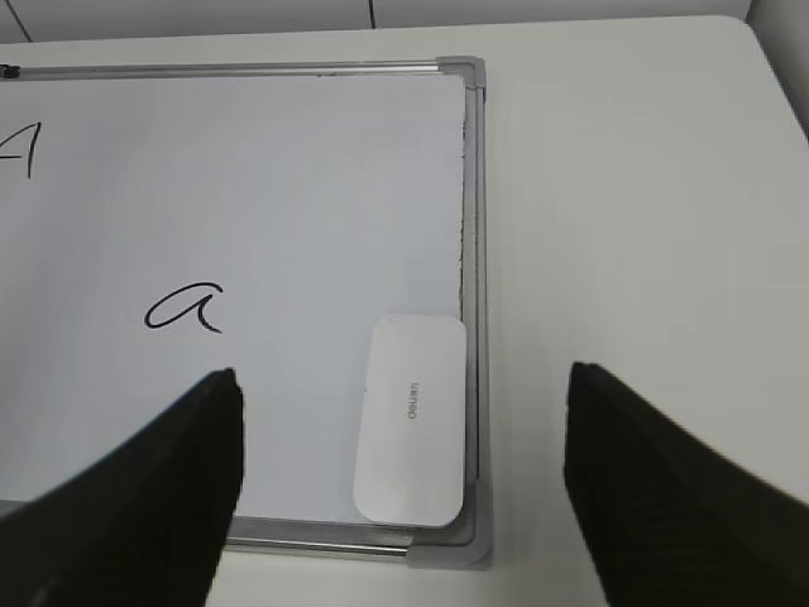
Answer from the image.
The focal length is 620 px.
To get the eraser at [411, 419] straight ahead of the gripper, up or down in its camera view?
down
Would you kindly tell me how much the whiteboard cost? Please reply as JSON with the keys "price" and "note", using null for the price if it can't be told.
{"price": null, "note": "I'm afraid the price of the whiteboard can't be told from the photo."}
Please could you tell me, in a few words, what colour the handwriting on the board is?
It is black.
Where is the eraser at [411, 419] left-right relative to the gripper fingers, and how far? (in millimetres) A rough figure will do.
9 right
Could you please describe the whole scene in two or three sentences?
A whiteboard with a grey frame lies on a pale surface, with an upper-case and a lower-case letter A handwritten on it in black. A white, rounded rectangular object with small lettering rests near the board's lower right corner. Two dark, blurry gripper fingers reach in from the bottom of the photo.
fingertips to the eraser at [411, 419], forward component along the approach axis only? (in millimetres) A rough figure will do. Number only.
186
